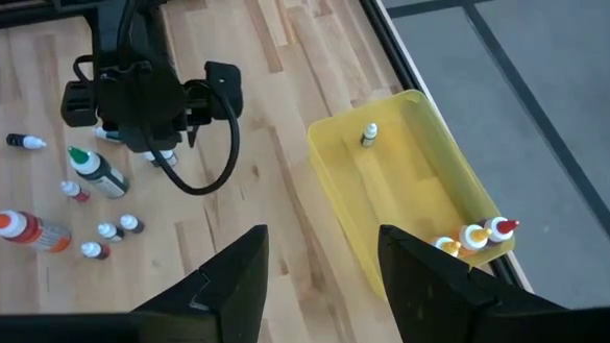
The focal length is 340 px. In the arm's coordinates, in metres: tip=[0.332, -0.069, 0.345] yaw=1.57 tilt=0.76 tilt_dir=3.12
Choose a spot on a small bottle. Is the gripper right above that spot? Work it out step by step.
Small bottle: pixel (23, 228)
Where the gripper would land: (301, 306)
Gap right in the picture ≈ -0.308 m
Gap up in the picture ≈ 0.074 m
Picture right, in the arm's axes = (cos(yaw), sin(yaw)) = (cos(1.57), sin(1.57)) = (0.001, 1.000)
Picture up, in the arm's axes = (-sin(yaw), cos(yaw)) = (-1.000, 0.001)
Move = gap right × picture right + gap up × picture up = -0.308 × (0.001, 1.000) + 0.074 × (-1.000, 0.001) = (-0.074, -0.308) m
New position = tip + move = (0.332, -0.069) + (-0.074, -0.308) = (0.258, -0.377) m
Length of the move = √((-0.074)² + (-0.308)²) = 0.317 m
Lined up (within 0.02 m)? 0.317 ≥ 0.02, so no
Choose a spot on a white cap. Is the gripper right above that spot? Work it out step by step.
White cap: pixel (90, 248)
Where the gripper would land: (301, 306)
Gap right in the picture ≈ -0.258 m
Gap up in the picture ≈ 0.063 m
Picture right, in the arm's axes = (cos(yaw), sin(yaw)) = (cos(1.57), sin(1.57)) = (0.001, 1.000)
Picture up, in the arm's axes = (-sin(yaw), cos(yaw)) = (-1.000, 0.001)
Move = gap right × picture right + gap up × picture up = -0.258 × (0.001, 1.000) + 0.063 × (-1.000, 0.001) = (-0.063, -0.258) m
New position = tip + move = (0.332, -0.069) + (-0.063, -0.258) = (0.269, -0.327) m
Length of the move = √((-0.063)² + (-0.258)²) = 0.266 m
Lined up (within 0.02 m)? 0.266 ≥ 0.02, so no
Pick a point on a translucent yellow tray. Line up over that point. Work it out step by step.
Translucent yellow tray: pixel (403, 182)
Where the gripper would land: (301, 306)
Gap right in the picture ≈ 0.153 m
Gap up in the picture ≈ 0.176 m
Picture right, in the arm's axes = (cos(yaw), sin(yaw)) = (cos(1.57), sin(1.57)) = (0.001, 1.000)
Picture up, in the arm's axes = (-sin(yaw), cos(yaw)) = (-1.000, 0.001)
Move = gap right × picture right + gap up × picture up = 0.153 × (0.001, 1.000) + 0.176 × (-1.000, 0.001) = (-0.176, 0.153) m
New position = tip + move = (0.332, -0.069) + (-0.176, 0.153) = (0.156, 0.084) m
Length of the move = √((-0.176)² + 0.153²) = 0.233 m
Lined up before the move (within 0.02 m)? 0.233 ≥ 0.02, so no
